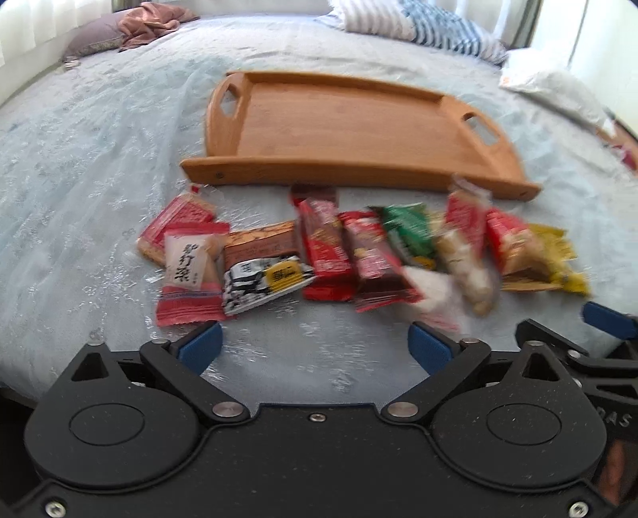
The estimated depth of the point at (x=263, y=250) from the camera is 18 cm.
The estimated depth of the point at (x=541, y=373) from the camera is 7 cm.
The estimated depth of the point at (x=540, y=189) from the camera is 27 cm.
The estimated depth of the point at (x=228, y=88) from the camera is 32 cm.
The estimated depth of the point at (x=541, y=153) from the camera is 39 cm.
